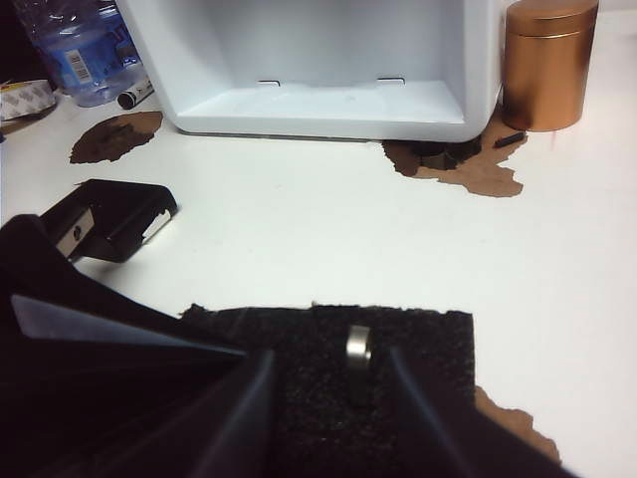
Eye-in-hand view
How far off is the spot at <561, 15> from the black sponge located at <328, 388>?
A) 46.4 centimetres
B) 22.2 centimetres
B
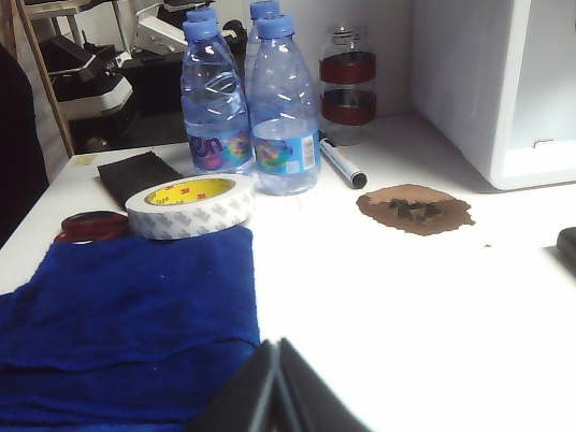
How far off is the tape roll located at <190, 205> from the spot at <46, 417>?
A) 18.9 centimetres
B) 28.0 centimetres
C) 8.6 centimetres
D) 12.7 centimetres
A
